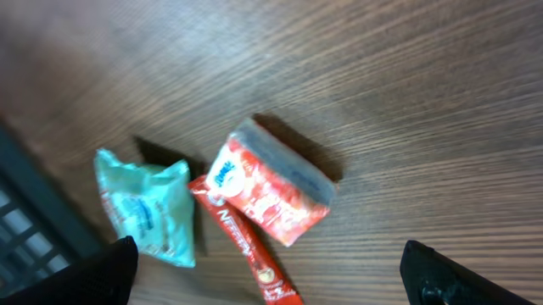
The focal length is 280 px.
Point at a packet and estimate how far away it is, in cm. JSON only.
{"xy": [148, 203], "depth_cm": 21.7}
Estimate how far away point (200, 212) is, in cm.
25.3
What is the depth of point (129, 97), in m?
0.219
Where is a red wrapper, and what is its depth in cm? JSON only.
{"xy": [225, 215], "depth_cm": 21.8}
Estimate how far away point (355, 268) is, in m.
0.209
